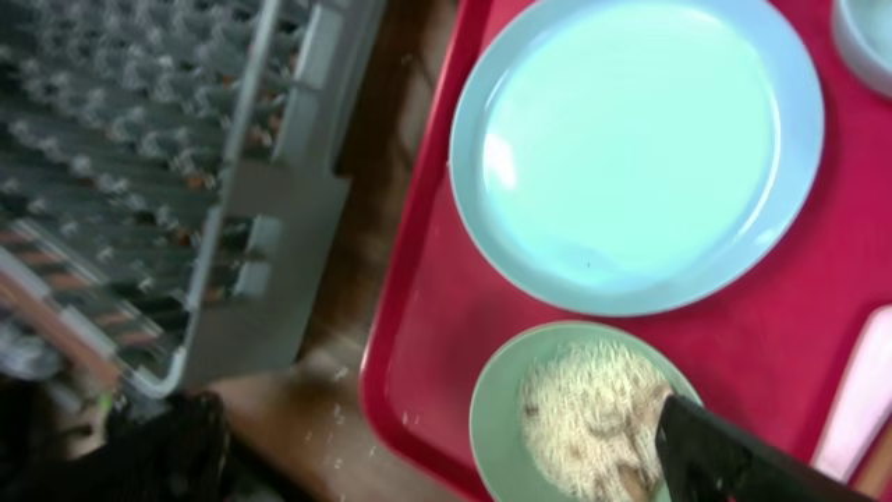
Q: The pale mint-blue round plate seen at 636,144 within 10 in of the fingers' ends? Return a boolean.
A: True
